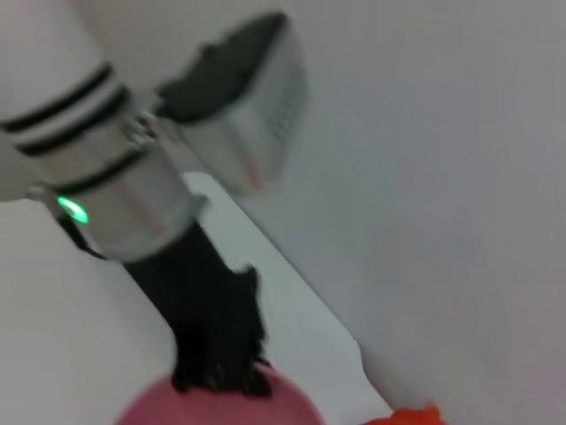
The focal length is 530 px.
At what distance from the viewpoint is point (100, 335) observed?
0.52m

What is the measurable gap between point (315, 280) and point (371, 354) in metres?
0.11

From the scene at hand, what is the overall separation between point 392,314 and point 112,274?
0.30 metres

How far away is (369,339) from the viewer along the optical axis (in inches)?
22.58

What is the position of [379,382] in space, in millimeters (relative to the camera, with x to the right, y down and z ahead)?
(97, 181, 578)

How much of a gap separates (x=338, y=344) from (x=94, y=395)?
9.60 inches

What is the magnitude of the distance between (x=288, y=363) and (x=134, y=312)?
16.6cm

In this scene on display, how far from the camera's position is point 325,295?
0.62m

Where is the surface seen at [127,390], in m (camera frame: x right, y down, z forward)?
(-0.143, 0.156, 0.478)

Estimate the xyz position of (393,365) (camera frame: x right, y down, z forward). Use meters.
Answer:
(0.108, 0.155, 0.553)

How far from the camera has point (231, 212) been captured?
2.390 feet

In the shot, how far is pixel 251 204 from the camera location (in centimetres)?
69.6

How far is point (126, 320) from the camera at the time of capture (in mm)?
543

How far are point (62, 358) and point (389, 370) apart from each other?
0.32 meters

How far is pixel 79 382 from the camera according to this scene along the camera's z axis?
476 millimetres

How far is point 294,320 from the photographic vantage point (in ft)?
1.92

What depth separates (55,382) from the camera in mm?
471

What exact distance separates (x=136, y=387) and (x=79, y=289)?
142 millimetres
